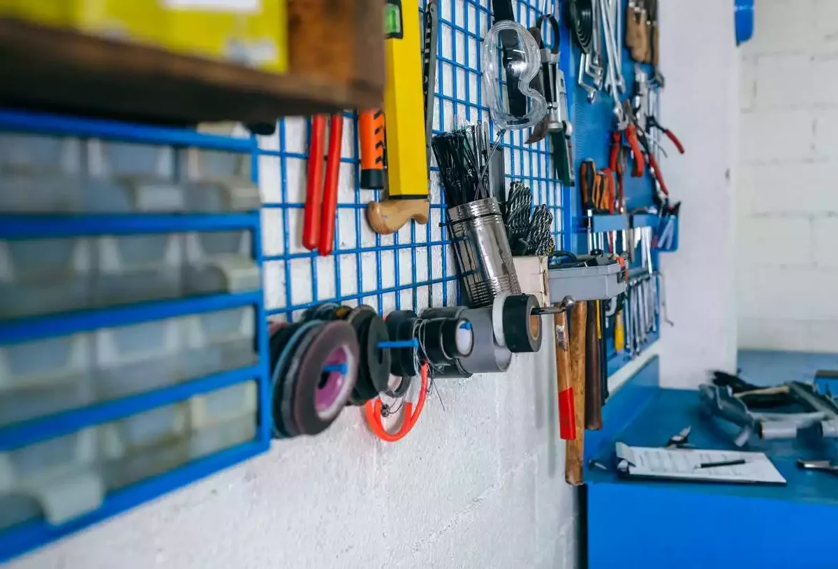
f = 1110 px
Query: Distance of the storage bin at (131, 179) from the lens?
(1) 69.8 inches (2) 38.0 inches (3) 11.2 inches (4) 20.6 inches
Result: (2) 38.0 inches
